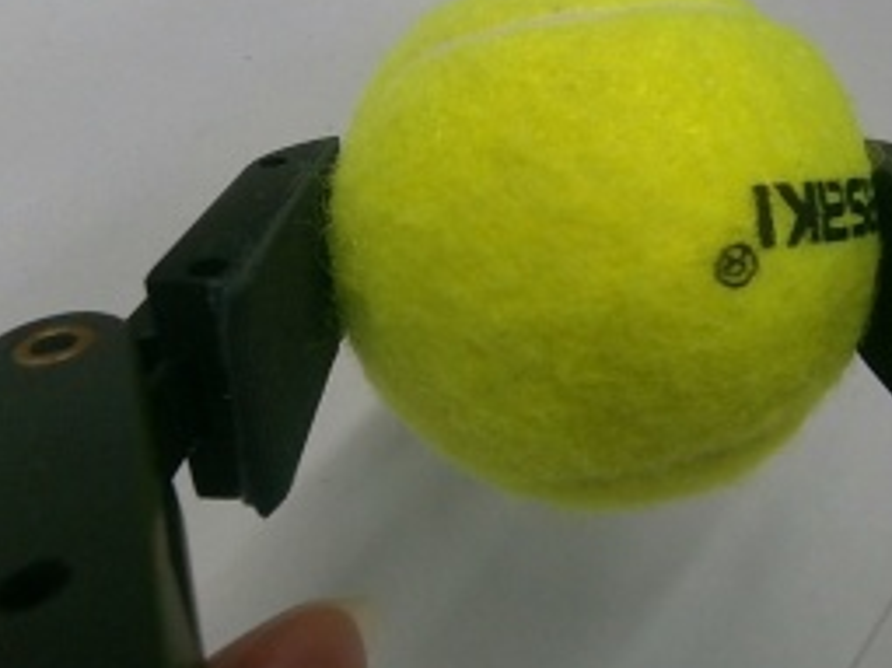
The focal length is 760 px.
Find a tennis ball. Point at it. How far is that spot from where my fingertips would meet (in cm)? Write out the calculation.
Where the fingertips would meet: pixel (579, 226), depth ≈ 10.8 cm
Tennis ball: pixel (603, 246), depth ≈ 7.8 cm
Forward = object depth − fingertip depth = 7.8 − 10.8 = -3.0 cm
Right of the fingertips ≈ 0.1 cm
Down from the fingertips ≈ 0.3 cm
Total distance = √(forward² + right² + down²) = √((-3.0)² + 0.1² + 0.3²) = 3.0 cm
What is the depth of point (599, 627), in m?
0.145
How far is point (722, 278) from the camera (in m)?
0.080
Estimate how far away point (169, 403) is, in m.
0.076
